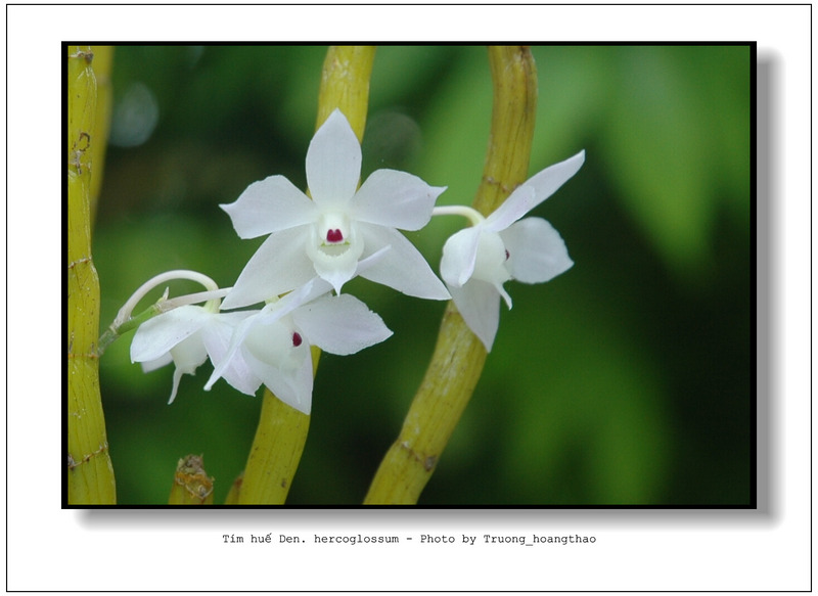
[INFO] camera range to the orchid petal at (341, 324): 17 centimetres.
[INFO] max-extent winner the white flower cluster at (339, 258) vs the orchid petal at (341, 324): The white flower cluster.
